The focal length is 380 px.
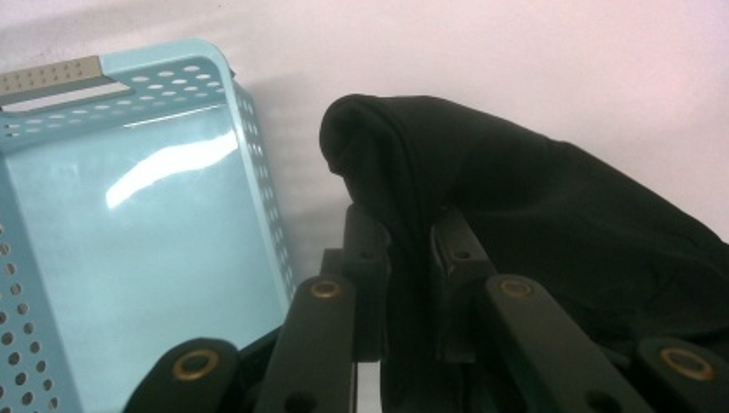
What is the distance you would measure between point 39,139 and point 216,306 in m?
0.18

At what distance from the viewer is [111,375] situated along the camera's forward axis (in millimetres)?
296

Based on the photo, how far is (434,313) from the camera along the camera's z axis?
0.09 meters

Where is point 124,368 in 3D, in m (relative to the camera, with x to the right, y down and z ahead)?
(-0.191, 0.129, 0.296)

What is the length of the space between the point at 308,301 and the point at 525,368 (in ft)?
0.12

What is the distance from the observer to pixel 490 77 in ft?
0.96

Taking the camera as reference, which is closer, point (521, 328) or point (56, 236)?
point (521, 328)

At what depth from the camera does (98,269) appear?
28.7cm

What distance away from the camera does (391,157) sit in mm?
107

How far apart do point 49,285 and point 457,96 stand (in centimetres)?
34.7

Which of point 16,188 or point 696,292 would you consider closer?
point 696,292

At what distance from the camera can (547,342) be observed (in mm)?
57

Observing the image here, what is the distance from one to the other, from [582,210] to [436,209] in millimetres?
86

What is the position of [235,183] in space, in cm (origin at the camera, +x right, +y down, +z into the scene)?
(-9.8, -1.8, 28.5)

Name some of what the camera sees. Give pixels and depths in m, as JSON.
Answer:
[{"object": "cloth", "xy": [412, 172], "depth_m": 0.107}]

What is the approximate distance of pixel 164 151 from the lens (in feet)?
0.92

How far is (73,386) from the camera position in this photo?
0.961ft

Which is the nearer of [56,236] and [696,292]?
[696,292]
